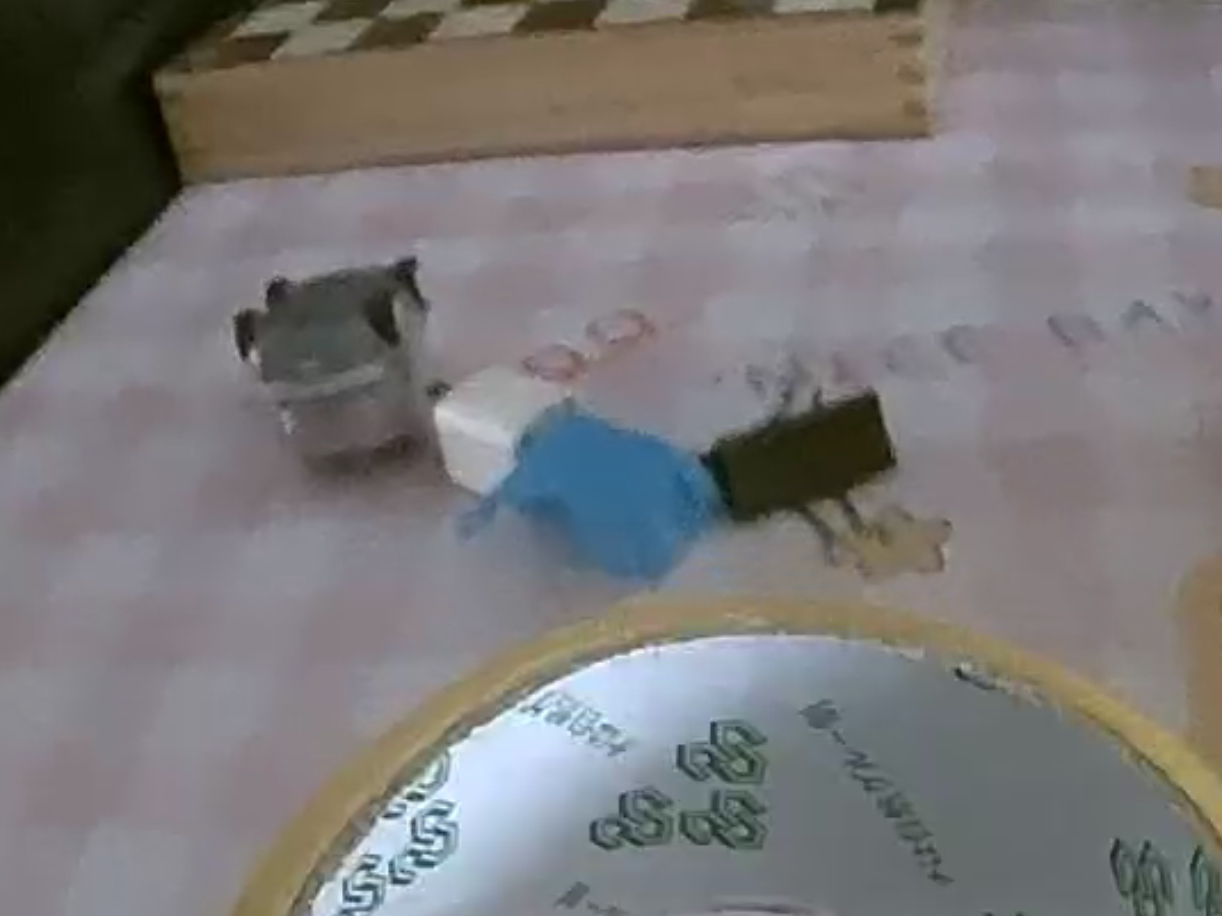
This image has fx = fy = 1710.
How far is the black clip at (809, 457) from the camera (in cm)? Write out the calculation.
Physical size ≈ 4.4 cm
Edges: (717, 494), (887, 426)
Apparent size = √((887 - 717)² + (494 - 426)²) = 183 px
Depth = focal length · physical size / apparent size = 1710 · 4.4 / 183 = 41.1 cm
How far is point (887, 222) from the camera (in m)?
0.51
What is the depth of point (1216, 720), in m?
0.33
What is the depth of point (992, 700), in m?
0.14
